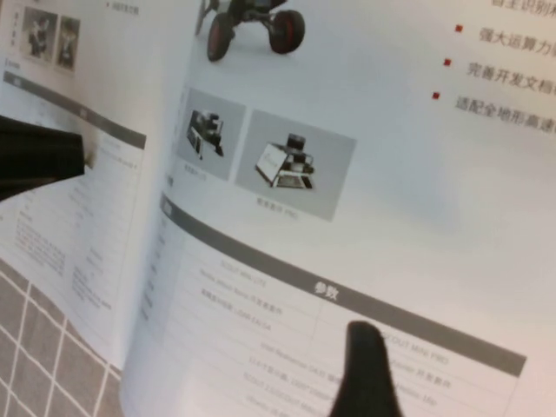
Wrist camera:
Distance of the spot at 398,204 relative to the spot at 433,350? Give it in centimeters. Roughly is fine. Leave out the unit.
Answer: 5
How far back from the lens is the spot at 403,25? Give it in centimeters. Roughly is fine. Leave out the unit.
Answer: 19
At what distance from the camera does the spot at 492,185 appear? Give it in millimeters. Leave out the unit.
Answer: 174
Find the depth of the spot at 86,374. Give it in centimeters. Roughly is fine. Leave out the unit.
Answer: 34
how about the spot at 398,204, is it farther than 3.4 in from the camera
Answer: Yes
